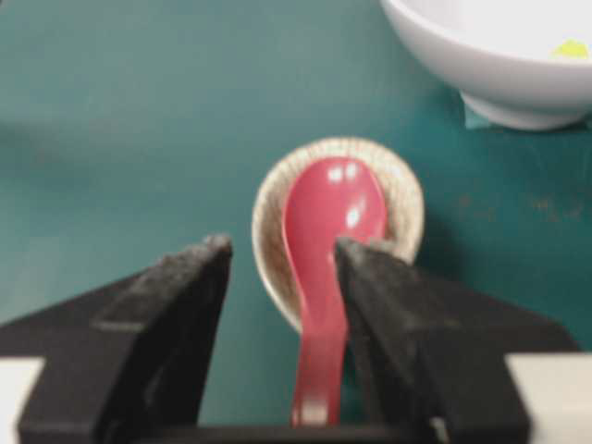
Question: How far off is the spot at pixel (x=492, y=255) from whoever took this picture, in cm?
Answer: Around 23.5 centimeters.

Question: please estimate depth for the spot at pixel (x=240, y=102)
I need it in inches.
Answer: 12.3 inches.

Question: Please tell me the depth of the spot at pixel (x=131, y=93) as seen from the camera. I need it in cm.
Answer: About 32.5 centimeters.

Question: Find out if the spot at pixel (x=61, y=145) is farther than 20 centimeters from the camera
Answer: yes

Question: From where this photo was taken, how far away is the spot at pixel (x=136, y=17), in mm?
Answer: Close to 373 millimeters.

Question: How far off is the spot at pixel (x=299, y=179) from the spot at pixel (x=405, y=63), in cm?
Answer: approx 12.1 centimeters

